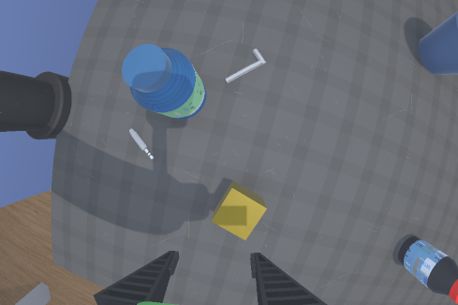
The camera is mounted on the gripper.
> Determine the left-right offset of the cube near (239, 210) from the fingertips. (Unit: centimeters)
1.7 cm right.
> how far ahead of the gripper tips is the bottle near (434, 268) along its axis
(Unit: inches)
1.1 in.
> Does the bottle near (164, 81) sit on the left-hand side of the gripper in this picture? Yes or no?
Yes.
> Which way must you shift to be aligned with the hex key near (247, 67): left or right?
Right.
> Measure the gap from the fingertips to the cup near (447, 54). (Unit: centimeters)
32.9 cm.
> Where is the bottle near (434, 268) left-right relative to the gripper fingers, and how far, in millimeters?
249 mm right.
